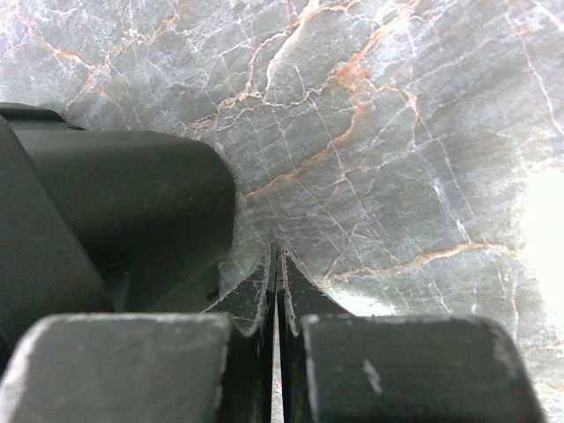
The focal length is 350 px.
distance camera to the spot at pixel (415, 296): 0.13 m
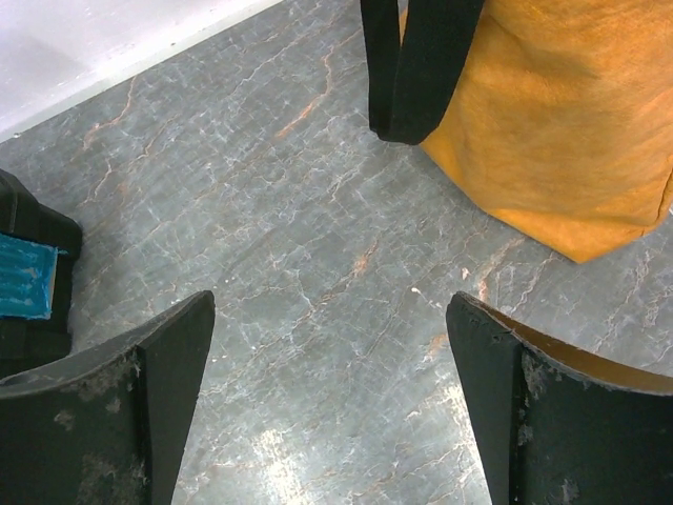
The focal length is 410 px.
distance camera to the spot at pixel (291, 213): 0.42 m
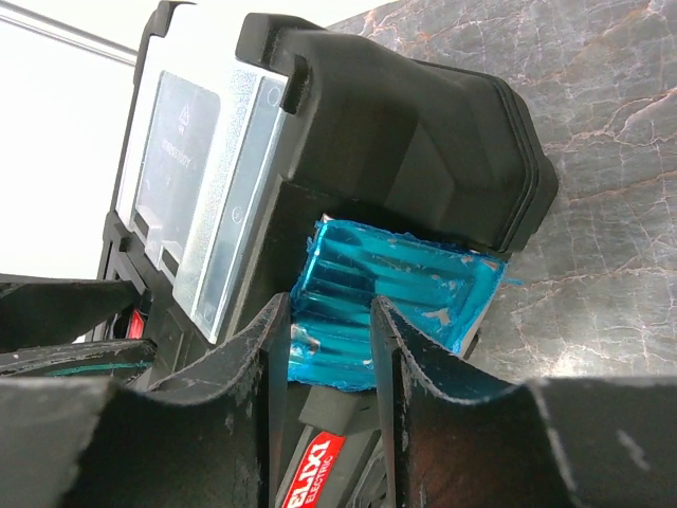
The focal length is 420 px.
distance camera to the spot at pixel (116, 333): 0.25 m
